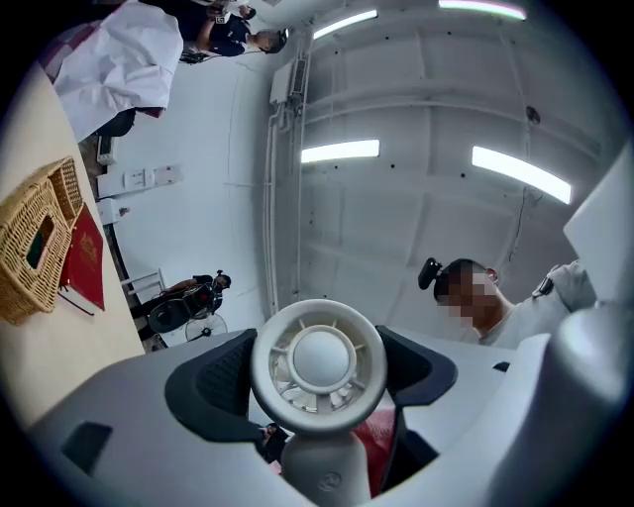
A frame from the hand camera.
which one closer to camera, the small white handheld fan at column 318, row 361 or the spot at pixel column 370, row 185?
the small white handheld fan at column 318, row 361
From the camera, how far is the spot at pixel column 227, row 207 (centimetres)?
around 259.4 centimetres
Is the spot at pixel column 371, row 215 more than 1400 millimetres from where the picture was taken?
yes
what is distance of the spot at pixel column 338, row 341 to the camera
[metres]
around 0.081 metres
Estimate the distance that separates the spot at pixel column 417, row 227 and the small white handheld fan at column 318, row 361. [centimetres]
around 270.1 centimetres
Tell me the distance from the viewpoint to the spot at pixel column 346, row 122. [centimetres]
around 219.3 centimetres
